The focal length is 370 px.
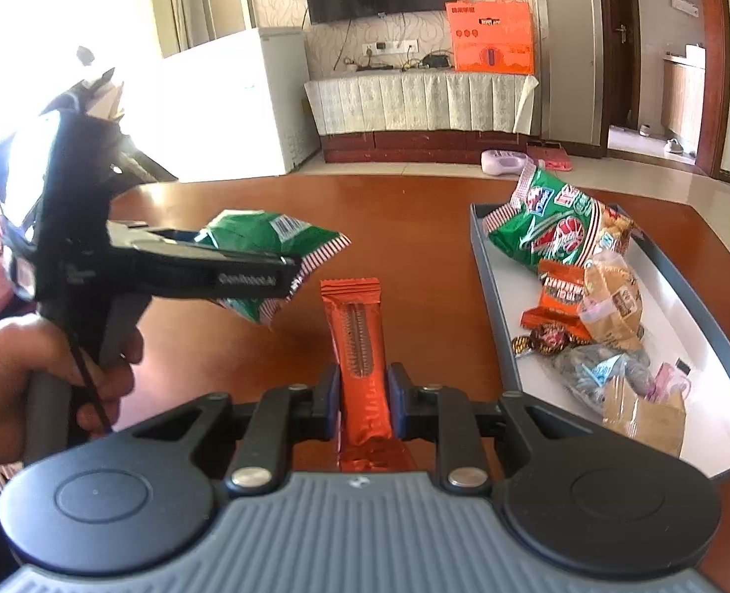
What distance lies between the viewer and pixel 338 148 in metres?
2.134

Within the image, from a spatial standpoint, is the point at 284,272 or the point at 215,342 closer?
the point at 284,272

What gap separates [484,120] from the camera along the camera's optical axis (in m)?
1.728

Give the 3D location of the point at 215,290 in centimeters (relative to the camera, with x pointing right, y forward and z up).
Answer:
(-7.3, 17.2, 0.2)

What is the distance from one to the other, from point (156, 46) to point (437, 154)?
2145 mm

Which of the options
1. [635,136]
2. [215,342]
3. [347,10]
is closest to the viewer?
[215,342]

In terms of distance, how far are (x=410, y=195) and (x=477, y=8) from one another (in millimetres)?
1587

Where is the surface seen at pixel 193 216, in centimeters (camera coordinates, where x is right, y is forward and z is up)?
(-28.0, 55.3, 12.9)

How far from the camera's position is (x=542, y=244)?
0.977 ft

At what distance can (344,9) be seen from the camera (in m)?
1.850

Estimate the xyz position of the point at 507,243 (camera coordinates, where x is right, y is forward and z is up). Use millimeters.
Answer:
(130, 319, 47)

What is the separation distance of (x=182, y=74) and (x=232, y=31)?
82.5 cm

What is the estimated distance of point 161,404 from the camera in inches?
9.88

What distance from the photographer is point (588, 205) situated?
0.280 m

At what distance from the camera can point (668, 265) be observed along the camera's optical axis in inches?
9.74

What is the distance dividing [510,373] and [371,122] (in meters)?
2.027

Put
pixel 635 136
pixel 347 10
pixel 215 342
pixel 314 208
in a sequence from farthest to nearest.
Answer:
pixel 635 136
pixel 347 10
pixel 314 208
pixel 215 342

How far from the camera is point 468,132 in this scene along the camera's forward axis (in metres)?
1.828

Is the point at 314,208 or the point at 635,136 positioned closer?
the point at 314,208

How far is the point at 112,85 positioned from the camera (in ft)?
3.230

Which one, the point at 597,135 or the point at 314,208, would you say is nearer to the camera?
the point at 314,208

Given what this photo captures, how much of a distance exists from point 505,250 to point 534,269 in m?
0.033

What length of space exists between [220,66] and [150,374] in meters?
2.079
